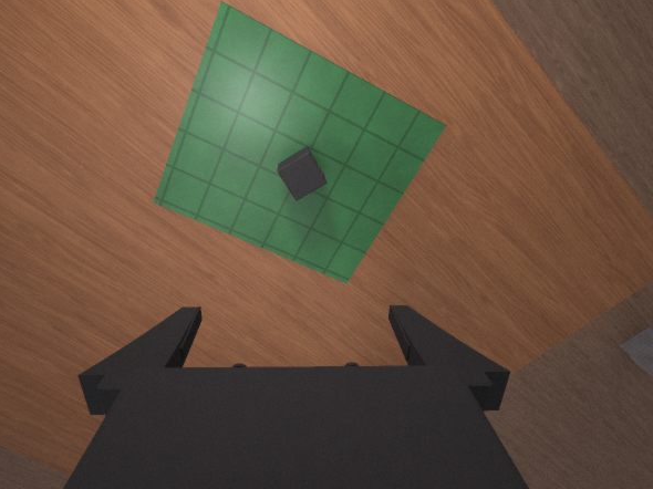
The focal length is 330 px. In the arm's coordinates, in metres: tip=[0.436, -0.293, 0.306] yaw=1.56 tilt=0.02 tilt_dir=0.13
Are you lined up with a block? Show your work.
Block: pixel (301, 174)
Spot straight below the gripper: (294, 169)
Gap right in the image ≈ 0.010 m
Gap up in the image ≈ -0.006 m
Image right, in the arm's axes = (cos(yaw), sin(yaw)) = (cos(1.56), sin(1.56)) = (0.011, 1.000)
Image up, in the arm's axes = (-sin(yaw), cos(yaw)) = (-1.000, 0.011)
Move = gap right · image right + gap up · image up = 0.010 · (0.011, 1.000) + (-0.006) · (-1.000, 0.011) = (0.006, 0.010) m
Goal = tip + move = (0.436, -0.293) + (0.006, 0.010) = (0.442, -0.283) m
Length of the move = √(0.006² + 0.010²) = 0.012 m
Lined up (within 0.02 m)? 0.012 < 0.02, so yes
